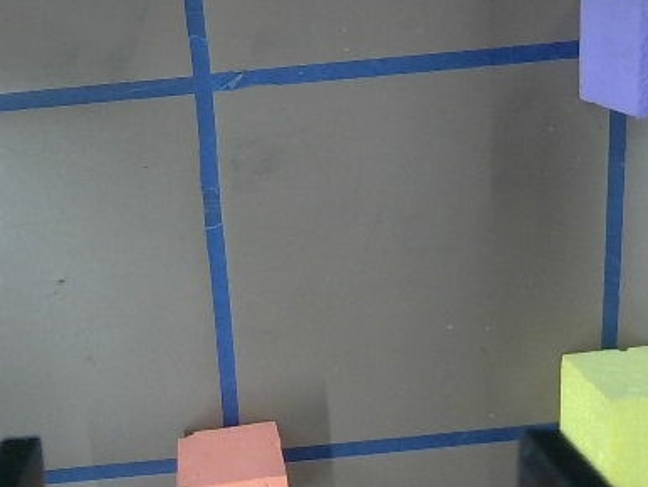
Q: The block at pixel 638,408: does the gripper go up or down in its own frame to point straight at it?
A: Go down.
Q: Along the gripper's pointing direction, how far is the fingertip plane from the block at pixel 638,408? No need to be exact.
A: About 10 in along the axis.
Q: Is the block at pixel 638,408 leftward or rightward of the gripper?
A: Right, as far as I can tell.
